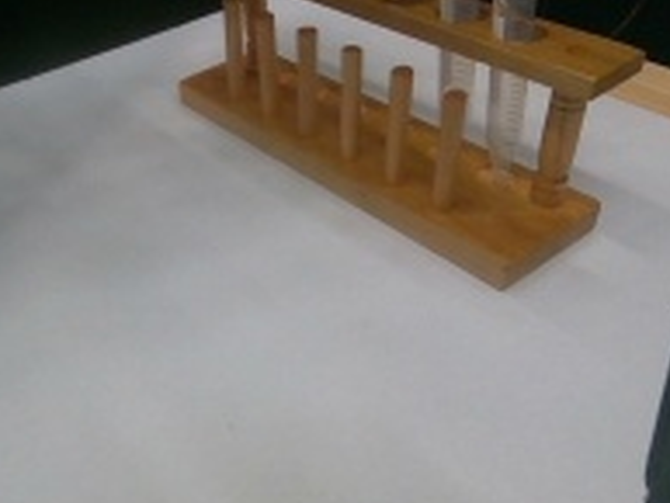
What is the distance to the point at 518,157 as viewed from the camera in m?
0.421

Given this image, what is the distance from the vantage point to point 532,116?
1.506 feet

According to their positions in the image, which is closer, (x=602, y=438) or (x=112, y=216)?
(x=602, y=438)

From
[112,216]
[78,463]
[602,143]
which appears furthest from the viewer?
[602,143]

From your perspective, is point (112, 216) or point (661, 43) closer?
point (112, 216)

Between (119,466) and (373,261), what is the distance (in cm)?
15.1

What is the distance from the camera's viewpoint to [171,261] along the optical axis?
34.7 cm

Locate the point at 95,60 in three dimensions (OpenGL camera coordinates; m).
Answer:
(-0.169, 0.135, -0.520)

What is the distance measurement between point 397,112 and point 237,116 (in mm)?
115

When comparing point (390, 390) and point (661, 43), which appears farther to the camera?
point (661, 43)

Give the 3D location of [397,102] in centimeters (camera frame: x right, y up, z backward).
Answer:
(2.5, 6.5, -34.5)

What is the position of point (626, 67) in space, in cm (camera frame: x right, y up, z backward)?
(10.8, 6.9, -31.6)

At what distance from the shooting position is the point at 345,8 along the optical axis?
382 mm

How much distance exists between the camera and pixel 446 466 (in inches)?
10.42

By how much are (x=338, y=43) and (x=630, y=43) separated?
48.32 inches

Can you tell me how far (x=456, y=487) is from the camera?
10.16 inches

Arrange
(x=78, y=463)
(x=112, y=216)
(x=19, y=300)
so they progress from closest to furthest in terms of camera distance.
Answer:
(x=78, y=463) → (x=19, y=300) → (x=112, y=216)

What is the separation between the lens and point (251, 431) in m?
0.272

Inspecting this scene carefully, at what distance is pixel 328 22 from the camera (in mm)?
566

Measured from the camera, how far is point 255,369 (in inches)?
11.67

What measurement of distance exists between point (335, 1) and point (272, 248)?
0.416 feet

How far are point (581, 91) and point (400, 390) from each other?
5.22 inches

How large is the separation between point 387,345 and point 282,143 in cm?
14.4
